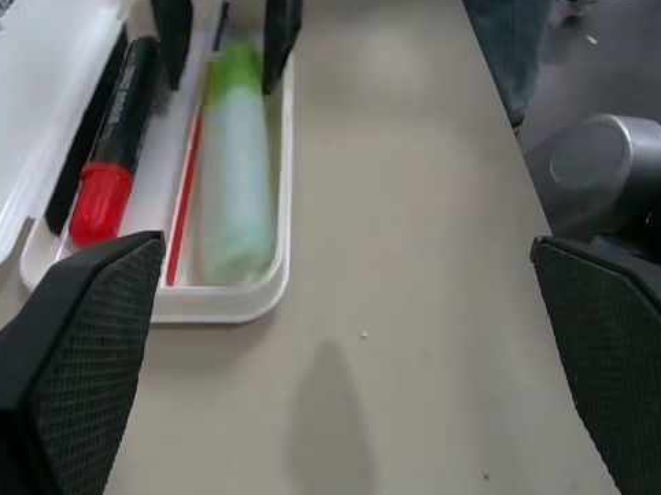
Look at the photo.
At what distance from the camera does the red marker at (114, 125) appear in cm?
Roughly 21cm.
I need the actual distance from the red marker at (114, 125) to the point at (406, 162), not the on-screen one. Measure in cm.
Around 12cm.
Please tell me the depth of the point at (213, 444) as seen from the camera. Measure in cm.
15cm, roughly.
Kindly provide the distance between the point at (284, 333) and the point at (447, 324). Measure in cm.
Around 5cm.
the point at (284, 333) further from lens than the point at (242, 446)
Yes
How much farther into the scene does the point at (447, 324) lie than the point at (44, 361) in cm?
The point at (447, 324) sits 11cm further back.
